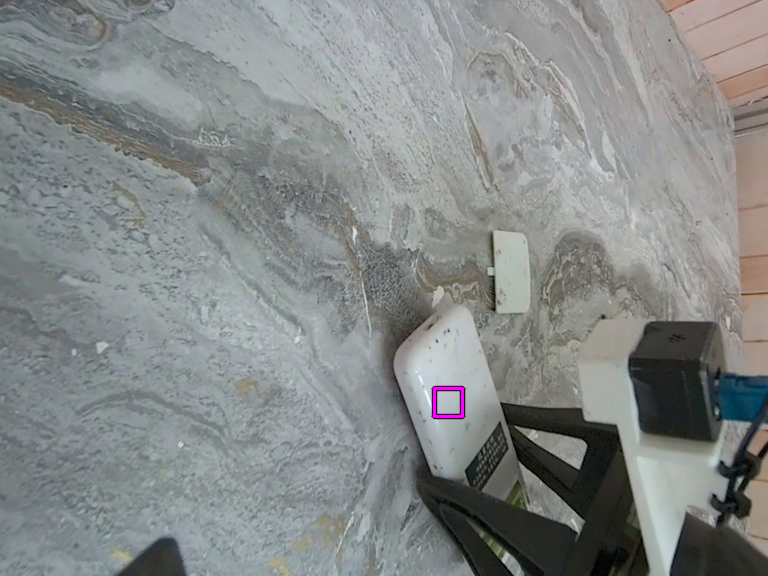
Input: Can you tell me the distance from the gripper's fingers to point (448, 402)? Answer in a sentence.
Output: The gap between the jaw tips and point (448, 402) is about 160 mm.
